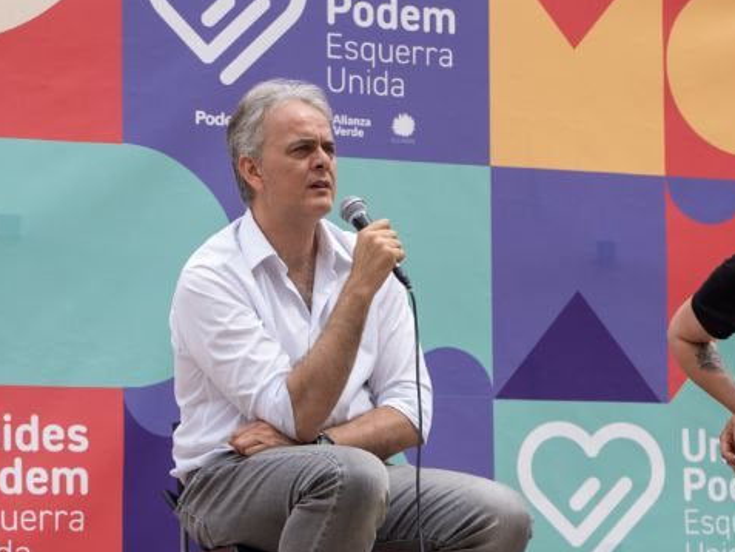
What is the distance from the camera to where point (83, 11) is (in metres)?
6.93

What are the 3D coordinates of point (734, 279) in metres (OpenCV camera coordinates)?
(0.96, 0.01, 6.22)

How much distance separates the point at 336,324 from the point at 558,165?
6.71 ft

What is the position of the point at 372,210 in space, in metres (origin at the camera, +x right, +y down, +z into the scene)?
(0.01, -0.19, 7.12)

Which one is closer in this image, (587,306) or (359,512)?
(359,512)

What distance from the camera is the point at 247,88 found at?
7050 millimetres

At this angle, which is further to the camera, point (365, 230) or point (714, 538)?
point (714, 538)

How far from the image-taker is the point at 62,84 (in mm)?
6899

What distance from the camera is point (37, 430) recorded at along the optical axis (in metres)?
6.75

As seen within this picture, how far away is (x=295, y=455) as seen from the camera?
5465 mm

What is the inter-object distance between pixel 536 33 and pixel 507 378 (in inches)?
42.3

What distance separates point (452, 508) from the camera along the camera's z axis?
5635mm

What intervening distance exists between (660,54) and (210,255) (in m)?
2.22

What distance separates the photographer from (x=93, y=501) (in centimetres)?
677

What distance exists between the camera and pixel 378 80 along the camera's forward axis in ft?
23.6

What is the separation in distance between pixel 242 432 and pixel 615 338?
2.01 m

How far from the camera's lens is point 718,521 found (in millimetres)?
7391

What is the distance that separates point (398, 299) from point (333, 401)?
0.50 metres

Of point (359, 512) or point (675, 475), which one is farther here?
point (675, 475)

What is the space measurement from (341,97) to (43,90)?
2.88 ft

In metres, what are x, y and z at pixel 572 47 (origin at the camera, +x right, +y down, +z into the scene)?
(0.63, -0.71, 7.40)
